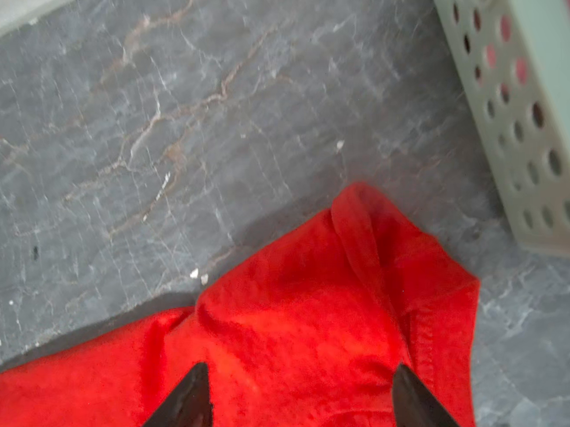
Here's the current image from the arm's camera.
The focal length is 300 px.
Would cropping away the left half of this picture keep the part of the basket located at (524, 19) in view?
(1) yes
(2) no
1

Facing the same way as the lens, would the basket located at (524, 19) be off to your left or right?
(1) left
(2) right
2

